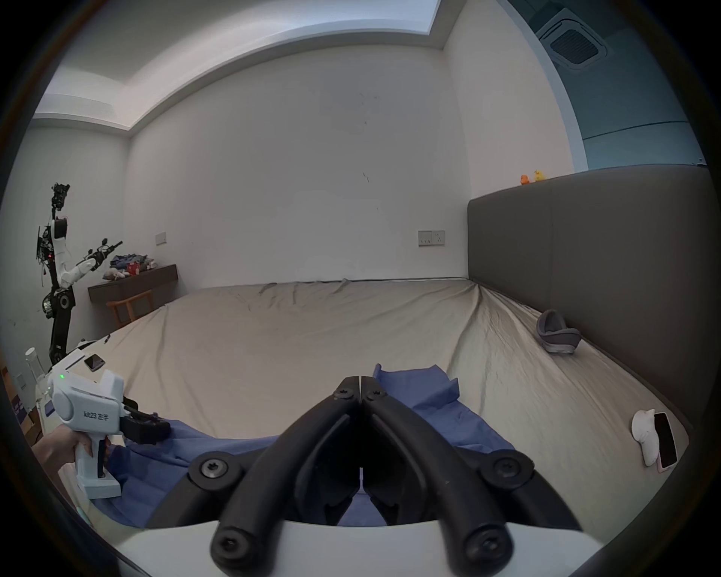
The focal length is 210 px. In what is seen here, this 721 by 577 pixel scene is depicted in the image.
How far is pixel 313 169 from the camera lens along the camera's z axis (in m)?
1.178

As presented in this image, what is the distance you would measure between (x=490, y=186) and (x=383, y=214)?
2.147ft

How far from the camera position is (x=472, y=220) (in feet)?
3.717

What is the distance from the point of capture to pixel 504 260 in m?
0.838

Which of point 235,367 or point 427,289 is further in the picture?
point 427,289

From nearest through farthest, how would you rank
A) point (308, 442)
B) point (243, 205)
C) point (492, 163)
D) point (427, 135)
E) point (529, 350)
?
1. point (308, 442)
2. point (529, 350)
3. point (492, 163)
4. point (427, 135)
5. point (243, 205)

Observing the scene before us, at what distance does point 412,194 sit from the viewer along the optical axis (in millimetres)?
1198

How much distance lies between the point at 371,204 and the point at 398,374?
3.486 feet

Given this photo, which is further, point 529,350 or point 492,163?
point 492,163

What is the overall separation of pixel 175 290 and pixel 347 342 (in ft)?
5.925

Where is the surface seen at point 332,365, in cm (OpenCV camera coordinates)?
(-6.5, 18.1, 47.9)

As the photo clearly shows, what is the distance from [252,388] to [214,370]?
0.147 m

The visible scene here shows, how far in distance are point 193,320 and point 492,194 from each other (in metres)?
1.538

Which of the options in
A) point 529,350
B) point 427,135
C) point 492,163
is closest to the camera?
point 529,350

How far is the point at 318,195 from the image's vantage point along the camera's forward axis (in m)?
1.219

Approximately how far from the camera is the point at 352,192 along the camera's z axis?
1.210 meters

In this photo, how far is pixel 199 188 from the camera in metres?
1.202

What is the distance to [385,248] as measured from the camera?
1.288 m

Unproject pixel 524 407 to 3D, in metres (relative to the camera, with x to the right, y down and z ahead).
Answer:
(0.296, 0.213, 0.269)

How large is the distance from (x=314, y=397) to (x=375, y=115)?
4.939 ft

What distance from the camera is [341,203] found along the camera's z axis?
122.8cm

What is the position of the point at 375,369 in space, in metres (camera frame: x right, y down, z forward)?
(0.033, 0.177, 0.448)
